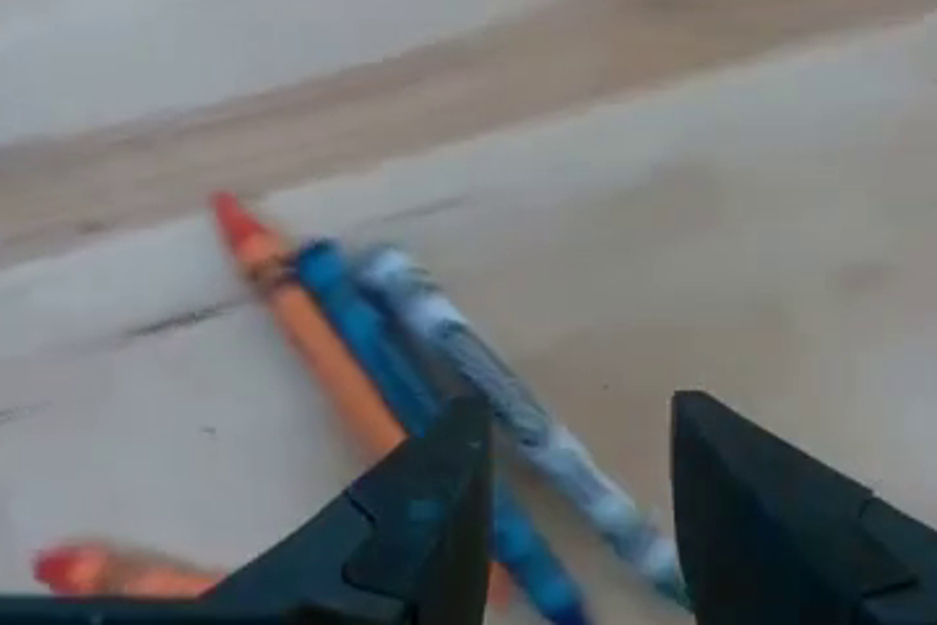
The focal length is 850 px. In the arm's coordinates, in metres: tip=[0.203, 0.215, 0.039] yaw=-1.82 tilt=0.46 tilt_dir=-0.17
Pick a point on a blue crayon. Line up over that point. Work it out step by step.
Blue crayon: at (521, 553)
Going straight down, the gripper lands at: (578, 419)
Gap right in the image ~ -0.011 m
Gap up in the image ~ -0.023 m
Image right, in the arm's axes = (cos(yaw), sin(yaw)) = (cos(-1.82), sin(-1.82)) = (-0.247, -0.969)
Image up, in the arm's axes = (-sin(yaw), cos(yaw)) = (0.969, -0.247)
Move = gap right * image right + gap up * image up = -0.011 * (-0.247, -0.969) + (-0.023) * (0.969, -0.247) = (-0.020, 0.016) m
Target = tip + move = (0.203, 0.215) + (-0.020, 0.016) = (0.183, 0.231) m
Length of the move = sqrt((-0.020)**2 + 0.016**2) = 0.026 m
Lined up before the move (within 0.02 m)? 0.026 >= 0.02, so no
